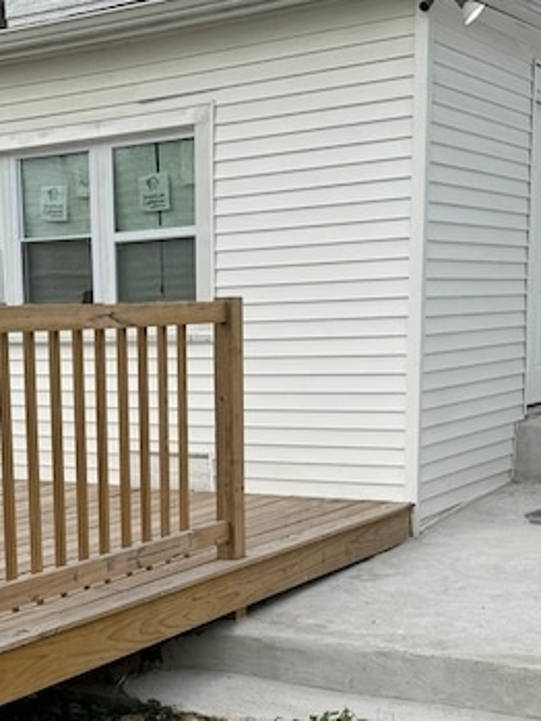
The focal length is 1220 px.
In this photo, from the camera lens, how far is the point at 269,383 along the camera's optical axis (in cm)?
662

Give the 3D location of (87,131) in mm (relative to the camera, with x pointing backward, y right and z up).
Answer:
(-7104, -1049, 1295)

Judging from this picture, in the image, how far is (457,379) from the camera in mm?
6579

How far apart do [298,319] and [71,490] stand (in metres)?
1.51

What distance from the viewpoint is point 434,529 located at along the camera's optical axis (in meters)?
6.24

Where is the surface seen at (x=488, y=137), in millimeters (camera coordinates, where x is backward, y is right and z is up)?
(-6823, 1127, 1153)

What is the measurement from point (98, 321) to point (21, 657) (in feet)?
3.54

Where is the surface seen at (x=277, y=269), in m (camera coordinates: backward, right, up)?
(-6.59, 0.03, 0.47)

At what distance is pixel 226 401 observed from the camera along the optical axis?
4491 mm

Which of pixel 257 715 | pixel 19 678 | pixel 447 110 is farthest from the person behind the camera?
pixel 447 110

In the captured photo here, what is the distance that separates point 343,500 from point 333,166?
1.68 m

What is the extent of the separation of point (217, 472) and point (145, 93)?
3043 mm

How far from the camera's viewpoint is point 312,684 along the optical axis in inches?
175

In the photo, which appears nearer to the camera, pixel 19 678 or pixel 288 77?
pixel 19 678

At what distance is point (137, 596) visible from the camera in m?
4.07

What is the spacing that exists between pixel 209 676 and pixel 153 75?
3602 millimetres

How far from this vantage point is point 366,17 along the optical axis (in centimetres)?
625

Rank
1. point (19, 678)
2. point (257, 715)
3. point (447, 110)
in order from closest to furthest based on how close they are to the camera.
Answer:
point (19, 678), point (257, 715), point (447, 110)

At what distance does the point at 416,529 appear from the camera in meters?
6.17

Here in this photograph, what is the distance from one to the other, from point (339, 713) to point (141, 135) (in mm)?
3898

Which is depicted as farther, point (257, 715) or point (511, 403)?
point (511, 403)

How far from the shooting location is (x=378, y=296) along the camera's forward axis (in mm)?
6258
